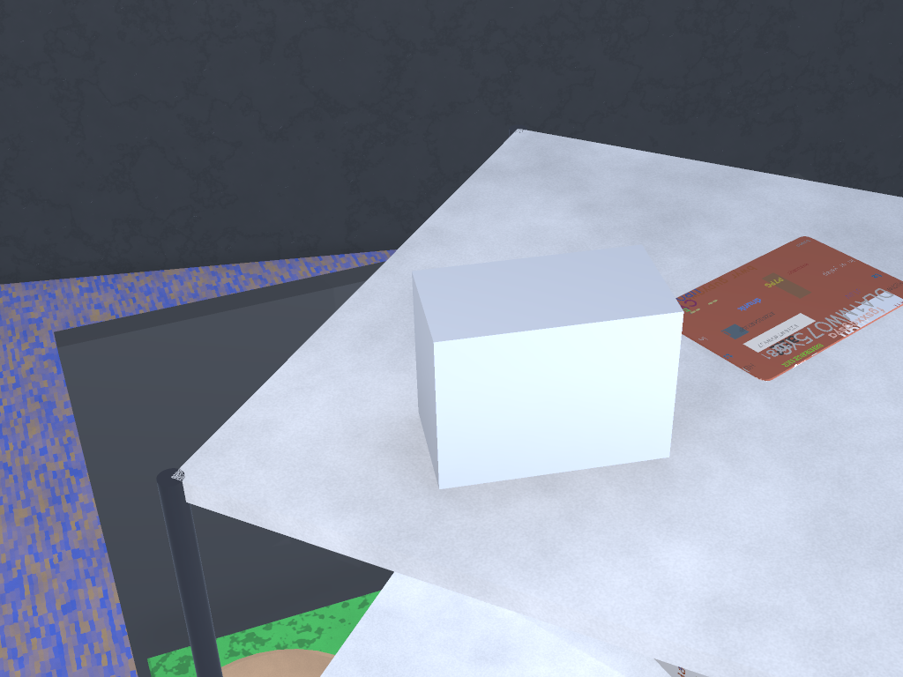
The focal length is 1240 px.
1. Depth of the point at (37, 251) from the viewer in centimetres? No need to be exact. Number only.
303
2. whether the point at (223, 628) is farther from the viewer than the card at (787, 307)
Yes
3. What's the camera depth reading for the block at (545, 364) in centimetres? No need to be exact. Number only.
35
4. whether the point at (708, 167) is farther from the viewer than the point at (226, 630)
No
